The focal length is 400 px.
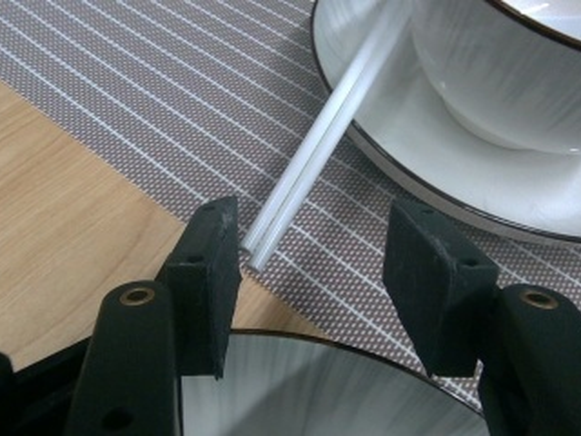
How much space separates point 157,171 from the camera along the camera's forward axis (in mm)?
158

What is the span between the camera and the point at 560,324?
2.50 inches

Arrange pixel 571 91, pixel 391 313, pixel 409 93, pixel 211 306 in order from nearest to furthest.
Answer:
pixel 211 306 → pixel 571 91 → pixel 391 313 → pixel 409 93

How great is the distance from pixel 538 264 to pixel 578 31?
91 millimetres

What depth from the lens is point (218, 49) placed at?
0.20m

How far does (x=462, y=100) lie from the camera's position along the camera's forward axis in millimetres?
142

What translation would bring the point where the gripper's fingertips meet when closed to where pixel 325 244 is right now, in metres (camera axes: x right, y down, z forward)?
(0.007, 0.002, 0.035)

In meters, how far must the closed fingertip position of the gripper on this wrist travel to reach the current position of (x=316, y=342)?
0.03

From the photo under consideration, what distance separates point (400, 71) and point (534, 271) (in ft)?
0.34

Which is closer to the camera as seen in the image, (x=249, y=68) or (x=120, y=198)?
(x=120, y=198)

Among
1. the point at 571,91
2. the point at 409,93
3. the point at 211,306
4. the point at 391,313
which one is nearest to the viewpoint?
the point at 211,306

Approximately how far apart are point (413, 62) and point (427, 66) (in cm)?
4.2

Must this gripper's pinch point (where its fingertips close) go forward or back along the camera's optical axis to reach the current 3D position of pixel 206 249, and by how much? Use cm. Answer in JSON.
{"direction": "back", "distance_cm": 3.7}

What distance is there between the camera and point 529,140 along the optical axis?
5.42 inches

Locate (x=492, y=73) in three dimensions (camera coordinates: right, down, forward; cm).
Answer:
(6.2, -4.4, 12.2)

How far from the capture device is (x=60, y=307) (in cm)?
12.7

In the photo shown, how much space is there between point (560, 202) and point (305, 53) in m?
0.13

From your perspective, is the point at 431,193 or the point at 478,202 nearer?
the point at 431,193

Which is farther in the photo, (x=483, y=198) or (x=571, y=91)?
(x=483, y=198)

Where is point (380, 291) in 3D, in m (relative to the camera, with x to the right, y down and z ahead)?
(0.032, 0.026, 0.142)

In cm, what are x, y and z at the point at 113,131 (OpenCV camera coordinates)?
(-7.6, -3.7, 16.6)

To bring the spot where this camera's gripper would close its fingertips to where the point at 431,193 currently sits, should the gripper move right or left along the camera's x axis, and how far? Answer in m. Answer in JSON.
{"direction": "right", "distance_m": 0.039}

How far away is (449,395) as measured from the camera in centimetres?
8.6

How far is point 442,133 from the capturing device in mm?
172

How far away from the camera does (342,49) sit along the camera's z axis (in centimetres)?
18.5

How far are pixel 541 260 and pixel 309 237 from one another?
0.09m
